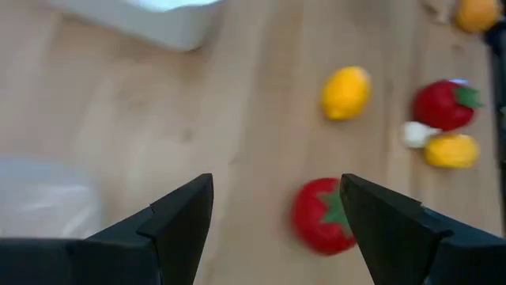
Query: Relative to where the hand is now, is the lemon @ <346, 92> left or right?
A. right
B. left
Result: A
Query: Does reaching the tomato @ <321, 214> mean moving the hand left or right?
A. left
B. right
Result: B
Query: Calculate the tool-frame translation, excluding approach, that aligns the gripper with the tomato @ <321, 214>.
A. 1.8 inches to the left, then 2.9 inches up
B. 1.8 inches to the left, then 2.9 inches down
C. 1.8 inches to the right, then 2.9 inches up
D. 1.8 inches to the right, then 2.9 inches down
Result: D
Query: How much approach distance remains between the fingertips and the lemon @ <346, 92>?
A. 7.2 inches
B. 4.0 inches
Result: A
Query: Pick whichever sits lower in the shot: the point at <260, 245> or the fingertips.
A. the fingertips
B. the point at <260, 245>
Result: B
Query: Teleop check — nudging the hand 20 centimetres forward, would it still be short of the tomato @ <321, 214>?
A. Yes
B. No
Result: B
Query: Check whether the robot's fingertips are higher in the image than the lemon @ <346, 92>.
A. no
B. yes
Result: A
